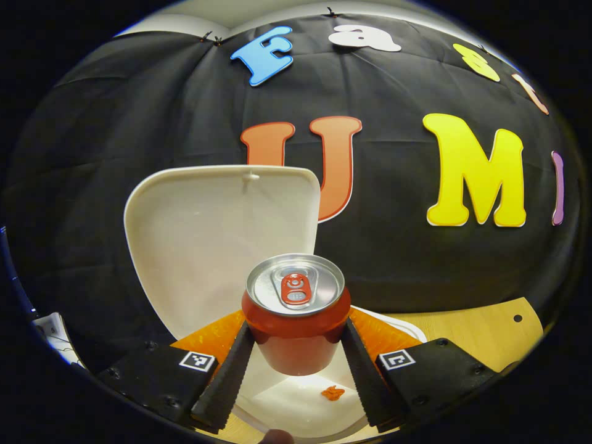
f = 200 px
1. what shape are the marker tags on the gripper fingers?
They're square.
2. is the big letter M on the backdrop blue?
No, the big M is yellow.
3. Checking: how far is the can at pixel (296, 314) from my camera right now? (in inches) Answer in a sentence.
Judging by eye, the can at pixel (296, 314) is 3.5 inches from the camera.
4. Has the point at (219, 322) got more than 9 inches of space between it and the camera? Answer yes or no.
no
5. At what distance from the camera does the lid at pixel (216, 240) appear? (in inches) Answer in a sentence.
Looking through the camera, the lid at pixel (216, 240) is about 5.8 inches away.
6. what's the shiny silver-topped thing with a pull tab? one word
Can
